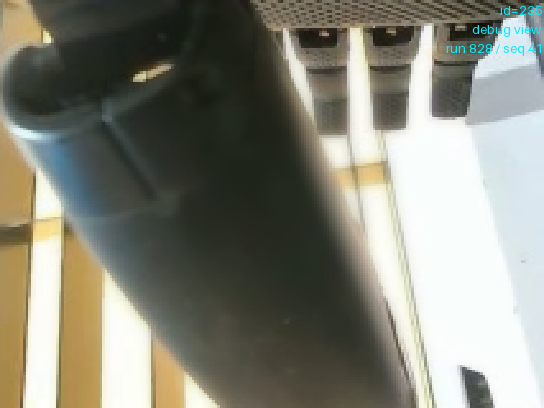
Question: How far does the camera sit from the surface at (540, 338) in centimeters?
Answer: approx. 17.3 cm

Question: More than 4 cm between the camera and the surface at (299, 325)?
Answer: yes

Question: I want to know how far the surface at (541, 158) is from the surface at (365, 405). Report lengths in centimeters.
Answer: approx. 16.6 cm

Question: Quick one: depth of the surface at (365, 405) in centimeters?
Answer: approx. 8.4 cm

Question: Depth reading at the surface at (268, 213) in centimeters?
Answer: approx. 6.1 cm

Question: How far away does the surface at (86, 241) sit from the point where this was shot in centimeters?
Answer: approx. 6.5 cm

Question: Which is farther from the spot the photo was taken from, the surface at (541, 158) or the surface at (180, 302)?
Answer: the surface at (541, 158)

